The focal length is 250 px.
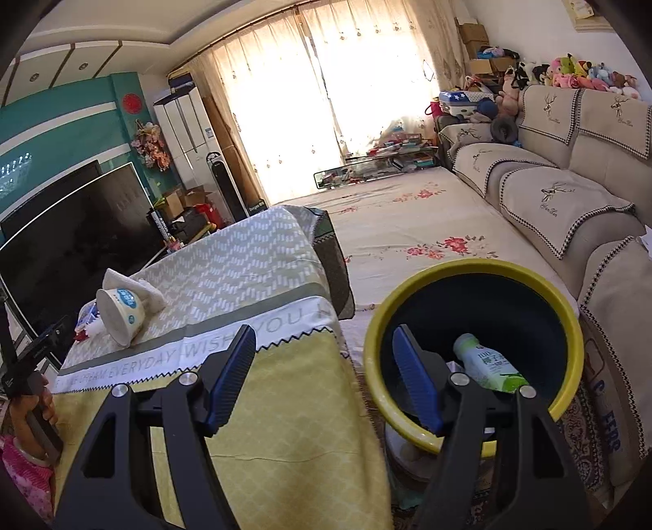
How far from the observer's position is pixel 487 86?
1.531 m

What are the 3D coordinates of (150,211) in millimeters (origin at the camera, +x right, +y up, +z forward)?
(-1461, 468, 1718)

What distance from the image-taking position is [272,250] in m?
0.356

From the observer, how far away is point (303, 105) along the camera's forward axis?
2234 millimetres

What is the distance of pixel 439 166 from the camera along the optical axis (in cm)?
208.1

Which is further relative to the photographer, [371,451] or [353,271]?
[353,271]

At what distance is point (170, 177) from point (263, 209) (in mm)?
1109

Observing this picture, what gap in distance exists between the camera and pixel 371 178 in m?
2.275

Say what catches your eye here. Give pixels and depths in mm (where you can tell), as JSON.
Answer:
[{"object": "sofa", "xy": [571, 196]}, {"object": "green-and-white bottle", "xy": [489, 363], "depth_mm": 240}, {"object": "yellow-rimmed bin", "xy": [469, 269], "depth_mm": 272}, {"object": "bowl", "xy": [122, 314], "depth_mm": 259}]

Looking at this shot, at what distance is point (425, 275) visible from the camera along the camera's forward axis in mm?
283

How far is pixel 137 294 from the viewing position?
29.4 centimetres

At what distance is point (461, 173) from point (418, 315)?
67.74 inches

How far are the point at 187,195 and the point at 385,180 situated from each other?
181.4 cm

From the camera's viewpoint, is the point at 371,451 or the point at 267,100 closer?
the point at 371,451

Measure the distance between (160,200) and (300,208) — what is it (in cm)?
195.2

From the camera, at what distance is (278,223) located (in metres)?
0.406

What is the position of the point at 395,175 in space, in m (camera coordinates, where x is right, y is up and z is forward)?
(0.667, 0.841, 2.155)

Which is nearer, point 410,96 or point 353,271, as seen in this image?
point 353,271
